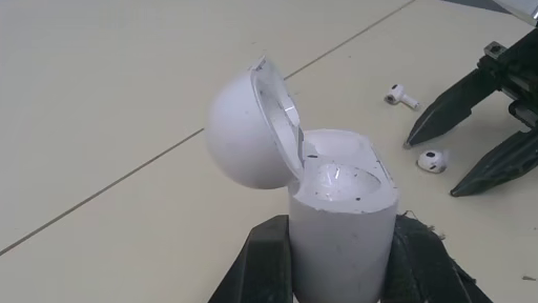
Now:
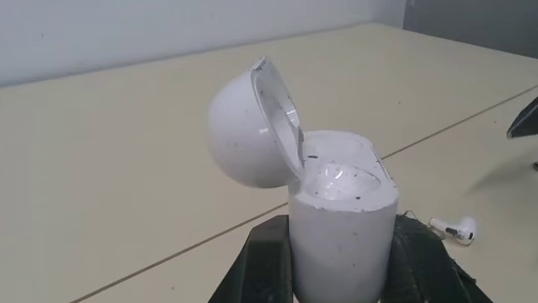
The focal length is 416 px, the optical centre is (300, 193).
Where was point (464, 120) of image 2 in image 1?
[320, 57]
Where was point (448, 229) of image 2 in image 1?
hidden
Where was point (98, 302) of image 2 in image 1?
out of view
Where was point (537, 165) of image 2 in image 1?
[390, 98]
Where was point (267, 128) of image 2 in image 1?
moved
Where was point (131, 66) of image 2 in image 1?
out of view
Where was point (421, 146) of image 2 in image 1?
hidden
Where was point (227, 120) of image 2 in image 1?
moved
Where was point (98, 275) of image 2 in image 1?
out of view
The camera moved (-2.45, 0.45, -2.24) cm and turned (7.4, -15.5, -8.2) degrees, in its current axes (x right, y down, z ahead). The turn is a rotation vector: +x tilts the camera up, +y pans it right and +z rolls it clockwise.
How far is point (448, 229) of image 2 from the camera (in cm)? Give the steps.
In image 1: hidden, so can't triangulate
Depth by eye ≈ 26.6 cm
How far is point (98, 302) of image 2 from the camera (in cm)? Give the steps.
In image 1: out of view, so can't triangulate
Depth by eye ≈ 21.5 cm
